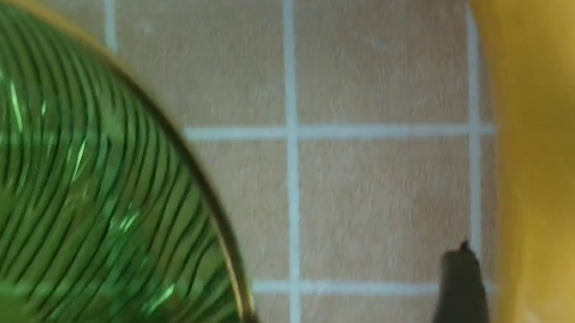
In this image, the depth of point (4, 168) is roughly 17.9 centimetres.
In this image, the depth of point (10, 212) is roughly 18.2 centimetres.
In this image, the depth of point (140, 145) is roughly 17.0 centimetres.
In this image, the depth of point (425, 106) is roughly 17.5 centimetres.
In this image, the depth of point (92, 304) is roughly 17.9 centimetres.
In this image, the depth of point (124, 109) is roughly 17.0 centimetres.
